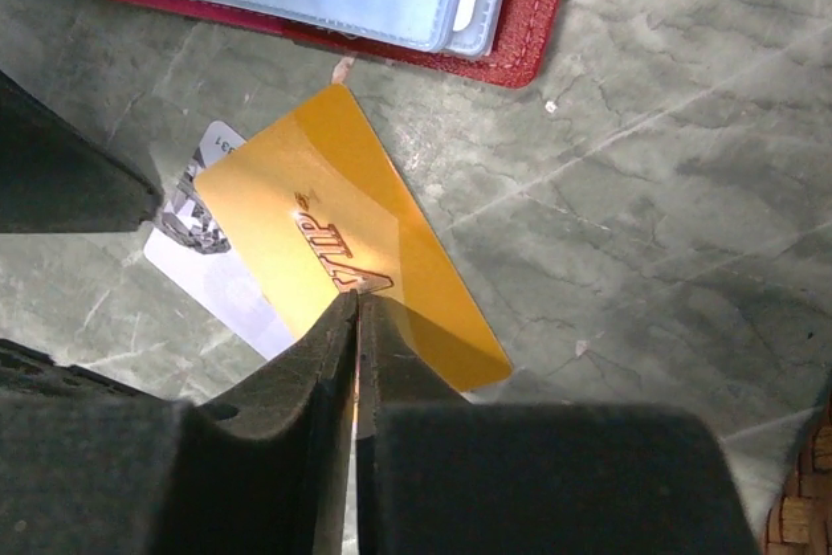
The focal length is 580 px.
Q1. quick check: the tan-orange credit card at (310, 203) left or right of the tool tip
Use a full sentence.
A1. From the hand's current position, the tan-orange credit card at (310, 203) is to the left.

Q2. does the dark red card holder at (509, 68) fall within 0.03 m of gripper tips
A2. No

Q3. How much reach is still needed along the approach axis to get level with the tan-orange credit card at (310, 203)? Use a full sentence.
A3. The forward distance from the fingertips along the approach axis to the tan-orange credit card at (310, 203) is 2.0 cm.

